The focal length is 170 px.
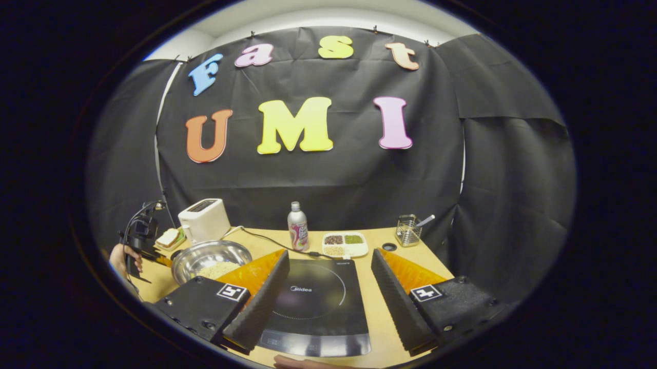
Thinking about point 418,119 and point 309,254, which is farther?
point 418,119

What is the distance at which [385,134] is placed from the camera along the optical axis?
699 mm

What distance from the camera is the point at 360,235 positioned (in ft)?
2.018

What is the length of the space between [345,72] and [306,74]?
0.205 metres

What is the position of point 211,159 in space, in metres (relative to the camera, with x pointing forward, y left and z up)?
(0.674, 0.614, 0.173)

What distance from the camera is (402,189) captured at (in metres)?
0.759

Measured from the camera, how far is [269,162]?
73.4 cm

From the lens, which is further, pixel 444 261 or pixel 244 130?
pixel 444 261

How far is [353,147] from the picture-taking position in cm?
72.5

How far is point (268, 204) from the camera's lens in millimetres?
772

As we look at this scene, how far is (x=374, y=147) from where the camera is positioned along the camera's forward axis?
0.720m

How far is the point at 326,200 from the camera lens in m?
0.775

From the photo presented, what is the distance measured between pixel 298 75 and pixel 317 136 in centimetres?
41.7

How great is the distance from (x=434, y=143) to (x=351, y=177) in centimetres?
48.6

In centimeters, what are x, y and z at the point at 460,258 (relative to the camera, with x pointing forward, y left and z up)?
(63.3, -75.1, -45.7)

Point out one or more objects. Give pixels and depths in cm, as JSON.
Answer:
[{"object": "induction cooktop", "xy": [318, 302], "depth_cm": 26.3}]

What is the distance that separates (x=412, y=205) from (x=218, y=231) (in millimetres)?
933

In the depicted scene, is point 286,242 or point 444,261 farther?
point 444,261
